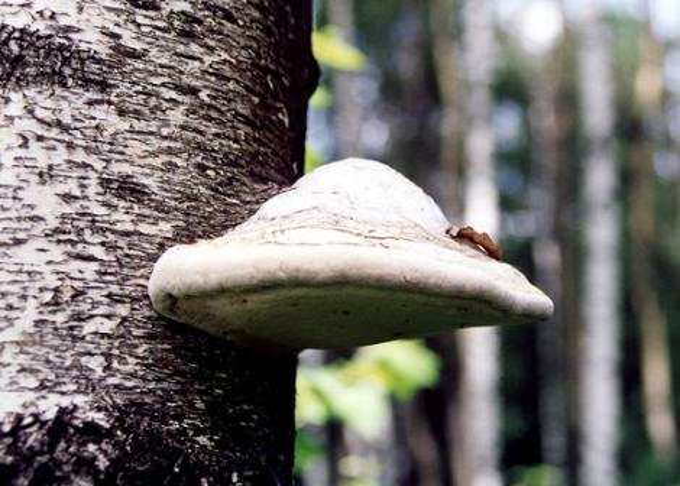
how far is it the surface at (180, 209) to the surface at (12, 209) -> 2.7 inches
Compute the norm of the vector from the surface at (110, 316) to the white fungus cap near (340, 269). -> 4.0 inches
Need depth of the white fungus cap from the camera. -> 21.0 inches
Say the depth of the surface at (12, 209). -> 22.2 inches
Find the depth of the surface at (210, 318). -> 22.4 inches
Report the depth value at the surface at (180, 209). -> 22.8 inches
